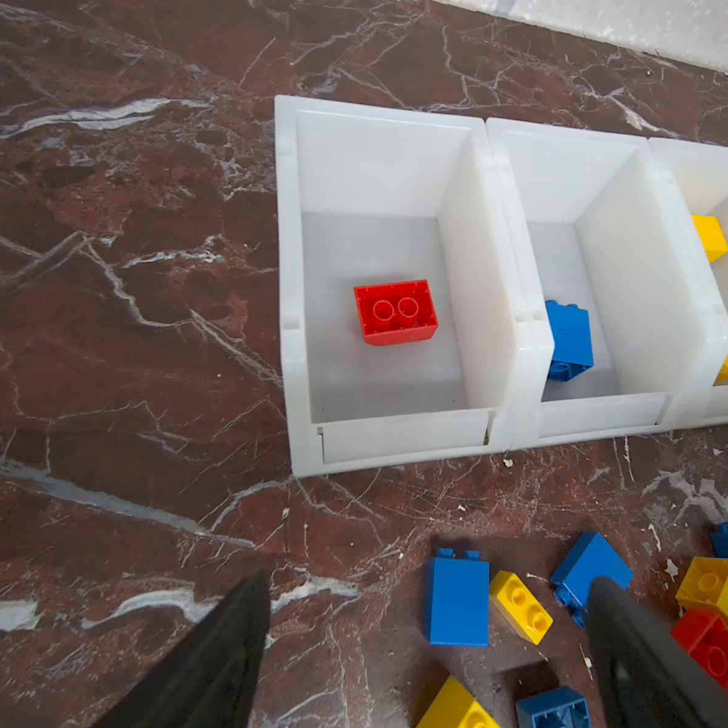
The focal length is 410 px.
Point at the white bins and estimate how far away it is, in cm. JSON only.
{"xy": [287, 286], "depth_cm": 18.5}
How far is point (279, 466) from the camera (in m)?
0.233
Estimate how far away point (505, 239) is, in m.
0.223
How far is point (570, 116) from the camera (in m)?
0.394
